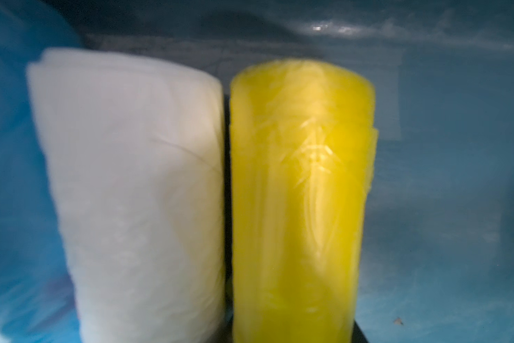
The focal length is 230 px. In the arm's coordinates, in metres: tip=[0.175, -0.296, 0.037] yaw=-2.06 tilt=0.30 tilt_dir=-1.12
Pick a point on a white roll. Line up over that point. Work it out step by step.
White roll: at (129, 114)
Spot straight below the gripper: (283, 290)
Offset right in the image ≈ -0.041 m
Offset up in the image ≈ 0.073 m
Image right, in the arm's axes = (cos(yaw), sin(yaw)) = (cos(-2.06), sin(-2.06)) = (-0.470, -0.883)
Image up, in the arm's axes = (-sin(yaw), cos(yaw)) = (0.883, -0.470)
Move = offset right × image right + offset up × image up = -0.041 × (-0.470, -0.883) + 0.073 × (0.883, -0.470) = (0.084, 0.002) m
New position = tip + move = (0.175, -0.296) + (0.084, 0.002) = (0.259, -0.294) m
Length of the move = √(0.084² + 0.002²) = 0.084 m
Lined up to begin with (within 0.02 m)? 0.084 ≥ 0.02, so no
